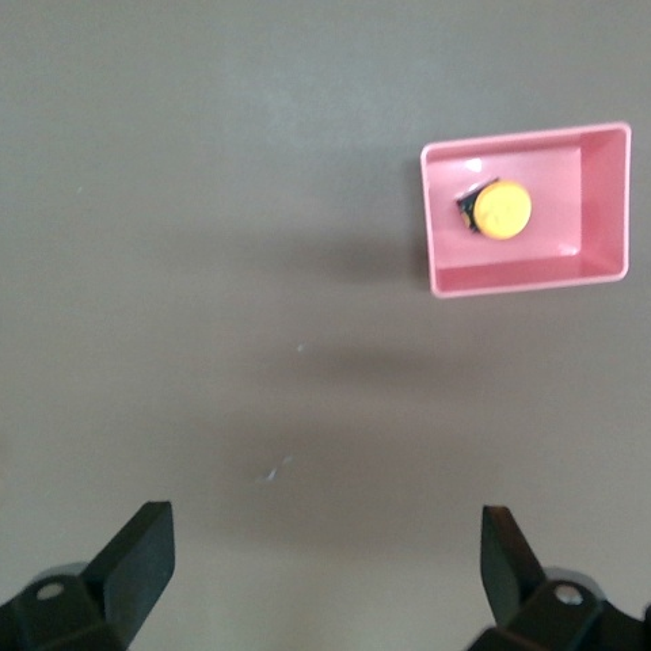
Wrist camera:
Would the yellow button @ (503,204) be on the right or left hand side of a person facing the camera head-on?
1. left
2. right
1. left
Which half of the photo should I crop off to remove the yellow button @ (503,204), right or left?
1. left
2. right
2. right
